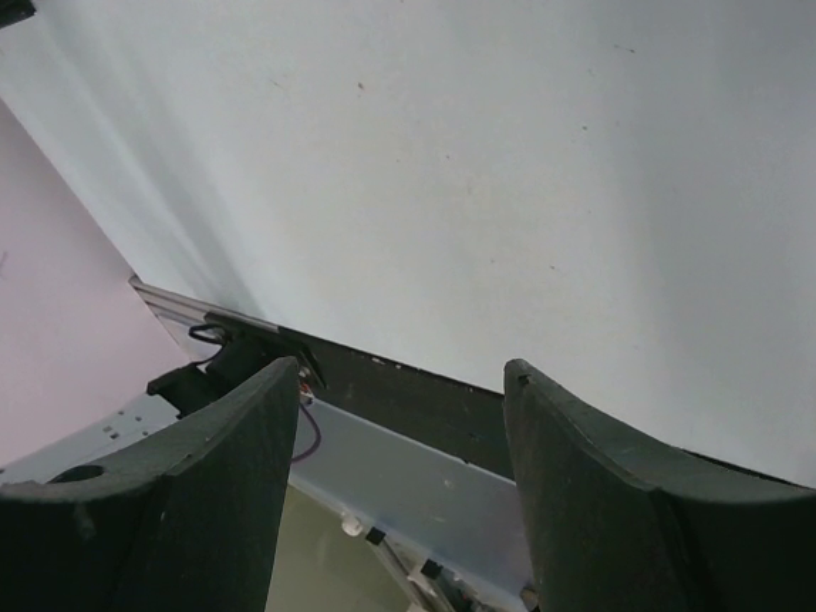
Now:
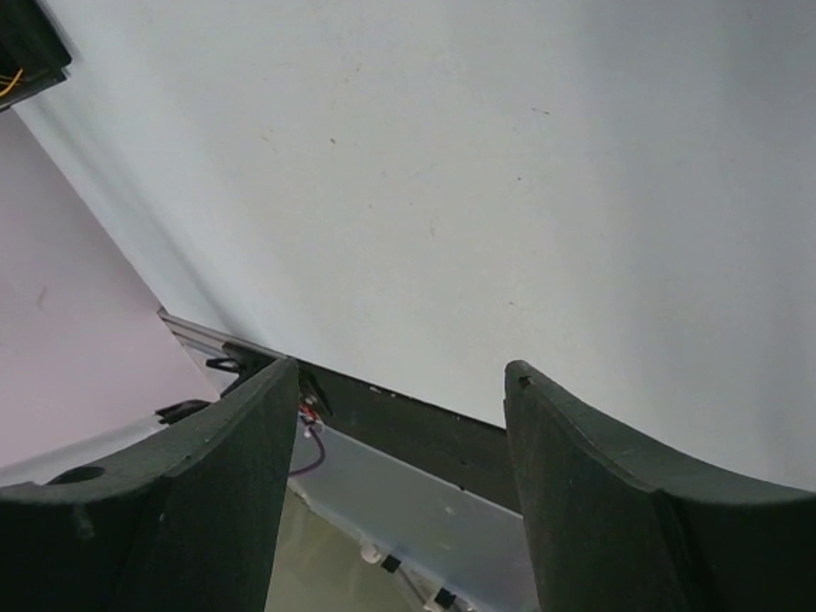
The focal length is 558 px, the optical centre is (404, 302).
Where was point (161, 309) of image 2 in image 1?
[133, 277]
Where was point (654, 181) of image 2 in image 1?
[750, 130]
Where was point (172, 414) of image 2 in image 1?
[156, 389]
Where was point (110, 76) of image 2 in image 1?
[88, 11]
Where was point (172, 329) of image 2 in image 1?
[146, 299]
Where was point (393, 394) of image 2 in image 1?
[398, 366]
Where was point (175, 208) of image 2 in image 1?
[159, 165]
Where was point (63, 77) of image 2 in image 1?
[33, 10]
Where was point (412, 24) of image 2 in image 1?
out of view
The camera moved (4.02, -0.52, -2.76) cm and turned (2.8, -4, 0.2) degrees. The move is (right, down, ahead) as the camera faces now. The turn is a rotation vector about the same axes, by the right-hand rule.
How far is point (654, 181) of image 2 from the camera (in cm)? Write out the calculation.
Same point in image 1: (750, 130)
Lens distortion: small
With the camera's turn undone = (750, 130) rotated by (-2.8, 4, -0.2) degrees = (800, 151)
Parallax in x = 800 - 654 = 146 px
Pixels from centre = 800 - 404 = 396 px
Depth = (focal length · move right - pixels from centre · move ahead) / parallax = (558 · 4.02 - 396 · (-2.76)) / 146 = (2243.16 - (-1092.96)) / 146 = 3336.12 / 146 = 22.9 cm
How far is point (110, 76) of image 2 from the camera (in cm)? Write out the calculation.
Same point in image 1: (88, 11)
Lens distortion: small
With the camera's turn undone = (88, 11) rotated by (-2.8, 4, -0.2) degrees = (143, 55)
Parallax in x = 143 - 110 = 33 px
Pixels from centre = 143 - 404 = -261 px
Depth = (focal length · move right - pixels from centre · move ahead) / parallax = (558 · 4.02 - (-261) · (-2.76)) / 33 = (2243.16 - 720.36) / 33 = 1522.8 / 33 = 46.1 cm
